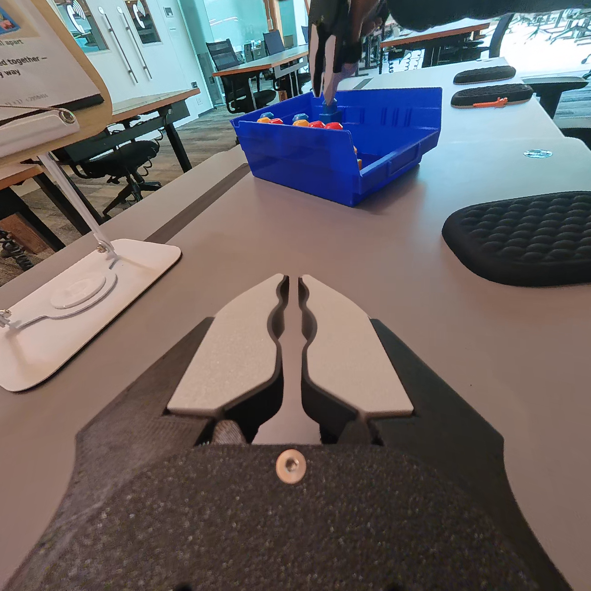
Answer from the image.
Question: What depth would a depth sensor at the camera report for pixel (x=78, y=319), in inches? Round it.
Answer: 11 inches.

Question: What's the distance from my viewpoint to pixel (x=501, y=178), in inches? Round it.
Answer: 14 inches.

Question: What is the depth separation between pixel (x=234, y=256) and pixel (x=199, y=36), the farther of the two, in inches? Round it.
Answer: 173 inches.

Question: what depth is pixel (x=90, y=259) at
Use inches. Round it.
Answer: 15 inches.

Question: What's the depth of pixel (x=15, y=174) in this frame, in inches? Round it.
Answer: 42 inches.

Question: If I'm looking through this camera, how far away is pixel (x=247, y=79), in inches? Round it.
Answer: 107 inches.

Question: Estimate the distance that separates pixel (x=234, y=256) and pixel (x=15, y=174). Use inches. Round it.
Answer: 56 inches.

